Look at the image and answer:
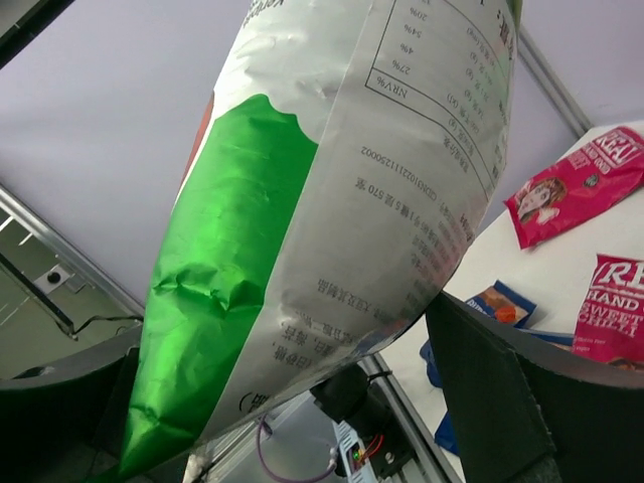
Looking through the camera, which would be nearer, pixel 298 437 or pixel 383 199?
pixel 383 199

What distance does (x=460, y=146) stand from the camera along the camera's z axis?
0.106m

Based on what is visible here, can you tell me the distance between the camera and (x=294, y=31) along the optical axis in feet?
0.323

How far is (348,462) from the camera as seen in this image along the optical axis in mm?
641

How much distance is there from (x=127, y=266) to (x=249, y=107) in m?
0.860

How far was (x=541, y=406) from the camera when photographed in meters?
0.068

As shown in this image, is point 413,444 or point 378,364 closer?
point 413,444

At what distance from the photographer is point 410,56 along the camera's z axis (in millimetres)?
97

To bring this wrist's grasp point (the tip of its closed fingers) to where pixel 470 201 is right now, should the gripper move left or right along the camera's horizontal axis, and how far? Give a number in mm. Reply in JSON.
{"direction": "right", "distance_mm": 44}

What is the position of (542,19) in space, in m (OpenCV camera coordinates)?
(0.445, -0.464, 0.798)

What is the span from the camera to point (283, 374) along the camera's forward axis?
78mm

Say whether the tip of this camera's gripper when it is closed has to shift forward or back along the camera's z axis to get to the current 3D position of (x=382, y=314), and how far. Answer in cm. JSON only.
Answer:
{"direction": "back", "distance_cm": 5.4}

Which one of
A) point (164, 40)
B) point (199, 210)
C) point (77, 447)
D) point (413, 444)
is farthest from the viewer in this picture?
point (164, 40)

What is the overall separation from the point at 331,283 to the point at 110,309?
91.2 centimetres

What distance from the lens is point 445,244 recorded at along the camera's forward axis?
109 millimetres

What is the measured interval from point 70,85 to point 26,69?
8.0 centimetres

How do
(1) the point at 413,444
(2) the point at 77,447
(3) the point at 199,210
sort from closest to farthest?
(2) the point at 77,447 < (3) the point at 199,210 < (1) the point at 413,444

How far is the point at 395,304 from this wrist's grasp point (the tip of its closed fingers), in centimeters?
5.5

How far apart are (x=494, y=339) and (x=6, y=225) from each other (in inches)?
38.70

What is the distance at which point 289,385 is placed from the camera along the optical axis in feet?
0.265

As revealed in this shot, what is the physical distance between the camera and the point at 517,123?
913 mm

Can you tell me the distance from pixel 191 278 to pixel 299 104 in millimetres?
45

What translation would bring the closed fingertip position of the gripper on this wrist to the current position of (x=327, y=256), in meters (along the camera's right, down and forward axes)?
(0.002, -0.017, -0.065)

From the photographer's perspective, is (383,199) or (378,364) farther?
(378,364)

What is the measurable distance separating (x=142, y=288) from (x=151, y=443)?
872 millimetres

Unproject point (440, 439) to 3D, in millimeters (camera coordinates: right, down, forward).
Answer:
(154, 261, 527)

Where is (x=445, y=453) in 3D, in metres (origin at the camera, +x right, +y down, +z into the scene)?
(0.160, 0.278, 0.523)
